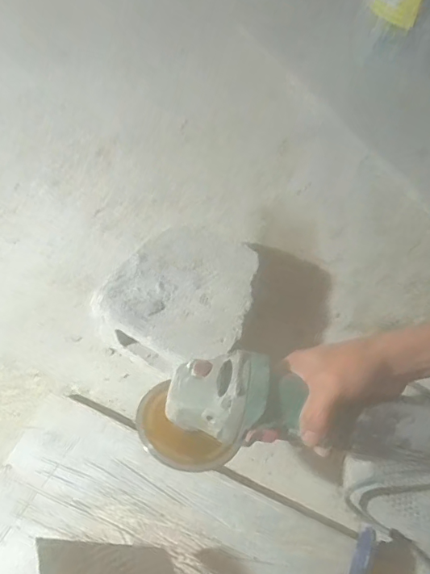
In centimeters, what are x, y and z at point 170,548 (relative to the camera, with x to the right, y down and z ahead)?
(-4.8, 28.6, 48.9)

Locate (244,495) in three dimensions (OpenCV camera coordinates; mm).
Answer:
(34, 239, 525)

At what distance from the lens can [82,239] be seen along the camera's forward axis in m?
0.781

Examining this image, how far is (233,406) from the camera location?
0.386 metres

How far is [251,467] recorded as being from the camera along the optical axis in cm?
56.6

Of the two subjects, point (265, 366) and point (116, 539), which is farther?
point (116, 539)

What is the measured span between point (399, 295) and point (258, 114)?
1.507 ft

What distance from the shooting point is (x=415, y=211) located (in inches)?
32.65

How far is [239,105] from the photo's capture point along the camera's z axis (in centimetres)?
98.4

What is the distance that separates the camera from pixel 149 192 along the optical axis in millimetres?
846

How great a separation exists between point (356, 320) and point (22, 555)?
531mm

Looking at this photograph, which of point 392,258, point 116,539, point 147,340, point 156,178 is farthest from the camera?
point 156,178

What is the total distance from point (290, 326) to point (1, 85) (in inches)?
32.27

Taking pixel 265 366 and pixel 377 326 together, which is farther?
pixel 377 326

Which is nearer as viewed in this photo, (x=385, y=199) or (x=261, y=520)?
(x=261, y=520)

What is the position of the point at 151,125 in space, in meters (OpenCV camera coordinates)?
(-0.128, -0.314, 0.973)

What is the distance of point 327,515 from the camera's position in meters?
0.544

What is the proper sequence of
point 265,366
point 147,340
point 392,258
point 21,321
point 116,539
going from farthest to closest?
point 392,258
point 21,321
point 147,340
point 116,539
point 265,366

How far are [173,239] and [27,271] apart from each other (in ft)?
0.833

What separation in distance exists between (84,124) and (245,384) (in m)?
0.766

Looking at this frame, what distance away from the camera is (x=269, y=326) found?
2.687 ft

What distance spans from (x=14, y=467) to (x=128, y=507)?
0.476 ft

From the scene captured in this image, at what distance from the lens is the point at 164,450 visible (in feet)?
1.432
